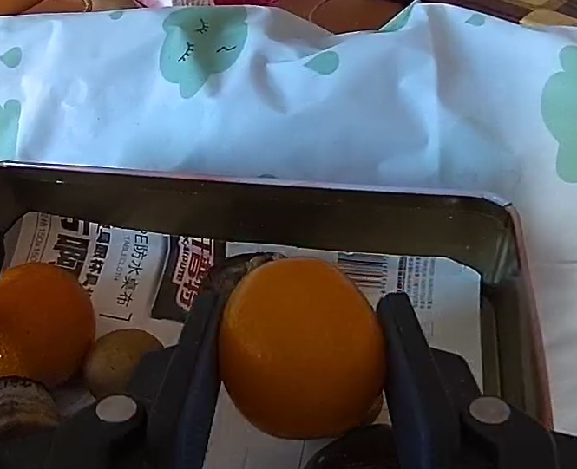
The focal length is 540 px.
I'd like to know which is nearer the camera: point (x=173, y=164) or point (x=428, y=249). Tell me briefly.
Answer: Point (x=428, y=249), it seems.
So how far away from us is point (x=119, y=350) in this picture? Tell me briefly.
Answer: Depth: 154 mm.
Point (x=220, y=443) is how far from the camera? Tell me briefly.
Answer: Roughly 153 mm from the viewpoint.
